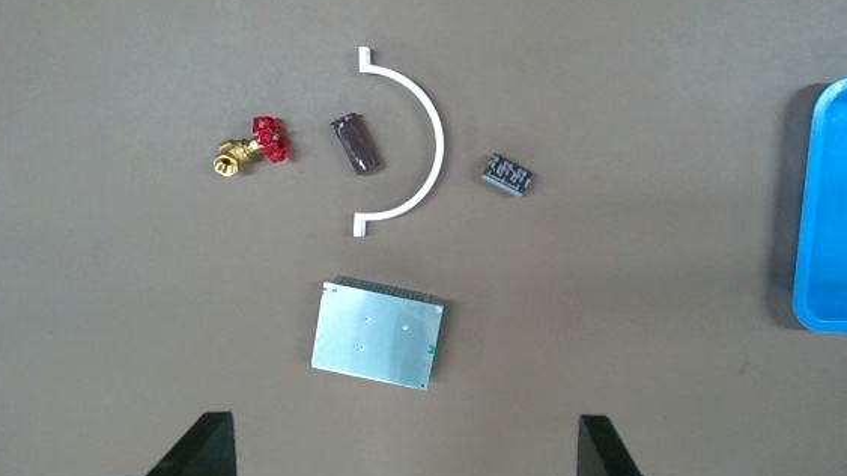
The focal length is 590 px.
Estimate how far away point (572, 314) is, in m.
0.651
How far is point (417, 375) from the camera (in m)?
0.632
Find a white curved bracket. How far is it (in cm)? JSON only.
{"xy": [366, 68], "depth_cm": 60.3}
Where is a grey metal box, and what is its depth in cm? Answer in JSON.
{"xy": [379, 329], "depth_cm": 62.5}
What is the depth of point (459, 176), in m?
0.633
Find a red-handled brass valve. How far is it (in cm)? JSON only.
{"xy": [268, 143], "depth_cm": 59.2}
